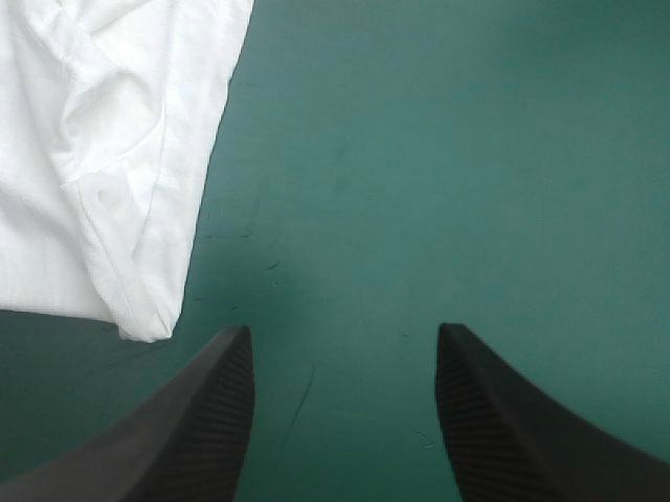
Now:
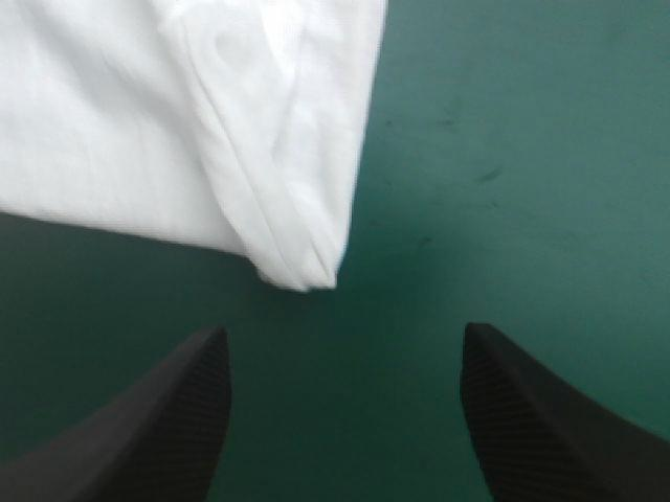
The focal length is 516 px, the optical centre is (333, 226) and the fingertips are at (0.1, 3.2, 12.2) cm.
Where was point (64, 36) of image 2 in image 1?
out of view
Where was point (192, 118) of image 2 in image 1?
[79, 236]
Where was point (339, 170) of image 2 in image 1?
[176, 266]
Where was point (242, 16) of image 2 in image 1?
[115, 178]
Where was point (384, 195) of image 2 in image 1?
[207, 280]
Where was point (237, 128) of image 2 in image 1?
[109, 240]
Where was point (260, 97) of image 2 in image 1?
[125, 223]
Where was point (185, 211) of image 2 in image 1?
[72, 295]
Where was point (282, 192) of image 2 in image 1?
[137, 278]
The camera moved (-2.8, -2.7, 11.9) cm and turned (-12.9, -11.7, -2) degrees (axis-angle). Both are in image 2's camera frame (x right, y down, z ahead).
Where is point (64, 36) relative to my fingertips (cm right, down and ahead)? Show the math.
Match in image 1: out of view, so can't triangulate
Depth ≈ 16.4 cm
Right of the camera = (x − centre x) × depth / focal length = (64 − 333) × 16.4 / 516 = -8.5 cm
Down from the camera = (y − centre y) × depth / focal length = (36 − 226) × 16.4 / 516 = -6.0 cm
Offset = (right, down, depth) − fingertips = (-8.5, -6.0, 16.4) − (0.1, 3.2, 12.2) = (-8.6, -9.2, 4.2) cm
If I closed now, would that point be between the fingertips? no
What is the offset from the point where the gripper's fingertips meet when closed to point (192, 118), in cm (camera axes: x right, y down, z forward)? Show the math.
Match in image 1: (79, 236)
Lens distortion: small
Without the rotation = (79, 236) rotated by (12.9, 11.7, 2) degrees = (198, 115)
Disparity in x = 198 − 192 = 6 px, too small to triangulate
Depth ≈ 16.6 cm
Right of the camera = (x − centre x) × depth / focal length = (192 − 333) × 16.6 / 516 = -4.5 cm
Down from the camera = (y − centre y) × depth / focal length = (118 − 226) × 16.6 / 516 = -3.5 cm
Offset = (right, down, depth) − fingertips = (-4.5, -3.5, 16.6) − (0.1, 3.2, 12.2) = (-4.6, -6.7, 4.4) cm
If I closed now, would that point be between the fingertips? no
